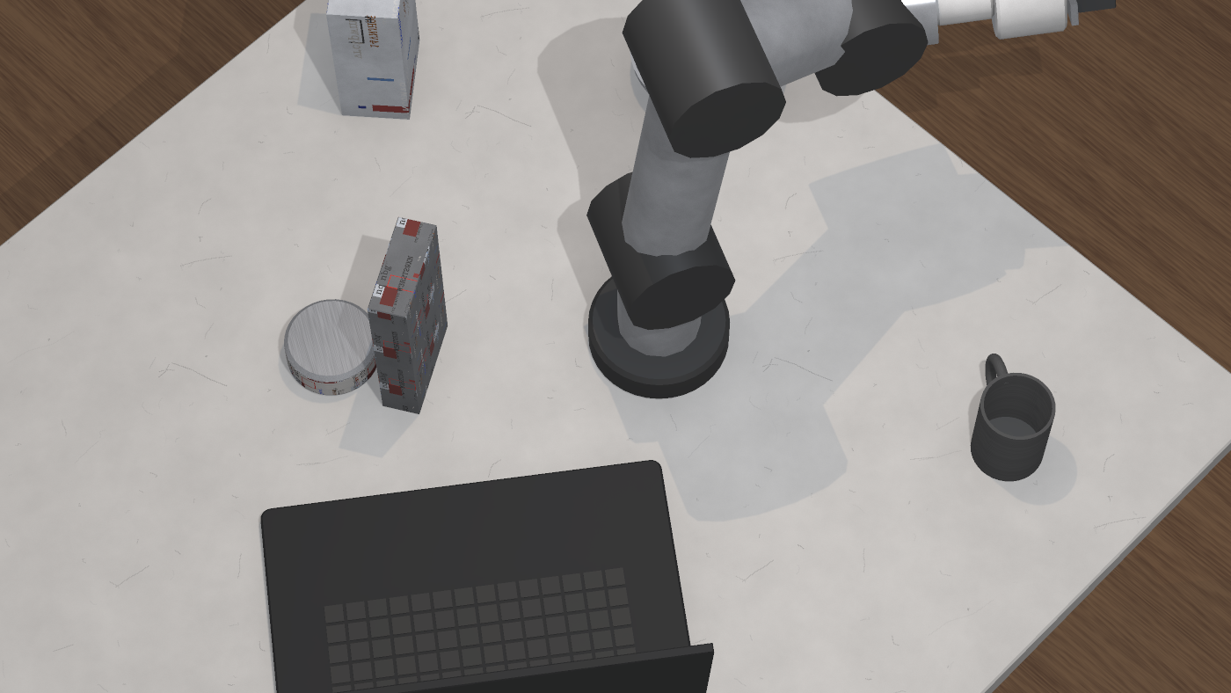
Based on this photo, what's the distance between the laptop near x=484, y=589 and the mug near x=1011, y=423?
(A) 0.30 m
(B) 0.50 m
B
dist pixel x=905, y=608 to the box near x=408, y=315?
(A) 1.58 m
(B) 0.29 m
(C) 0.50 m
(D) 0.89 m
C
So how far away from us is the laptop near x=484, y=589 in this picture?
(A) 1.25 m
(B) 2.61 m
B
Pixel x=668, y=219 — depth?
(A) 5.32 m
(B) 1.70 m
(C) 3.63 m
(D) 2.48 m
D
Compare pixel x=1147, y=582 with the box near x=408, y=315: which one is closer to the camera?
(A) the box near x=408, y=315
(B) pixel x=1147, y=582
A
